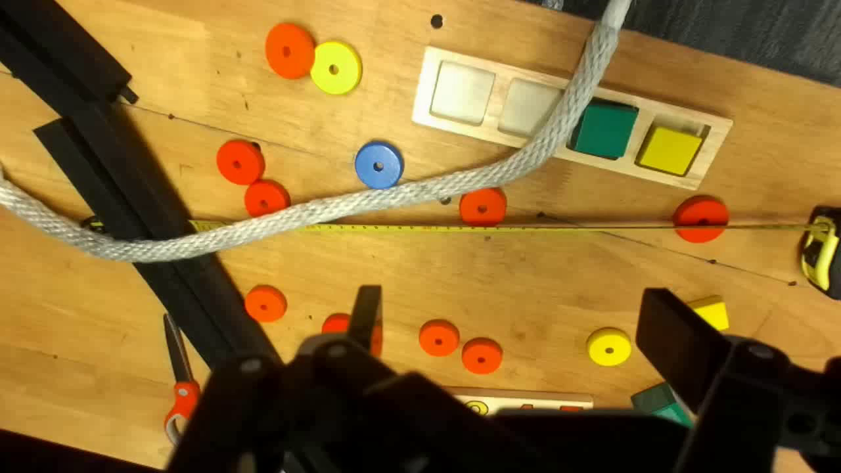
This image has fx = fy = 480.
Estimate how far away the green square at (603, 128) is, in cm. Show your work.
Physical size: about 3.7 cm
Edges: (594, 156), (613, 102)
Size in pixels = sqrt((613 - 594)^2 + (156 - 102)^2) = 57 px
Depth = focal length * physical size / size in pixels = 480 * 3.7 / 57 = 31.2 cm
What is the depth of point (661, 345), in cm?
14.5
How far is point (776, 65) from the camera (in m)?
1.097
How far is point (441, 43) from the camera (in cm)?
33.6
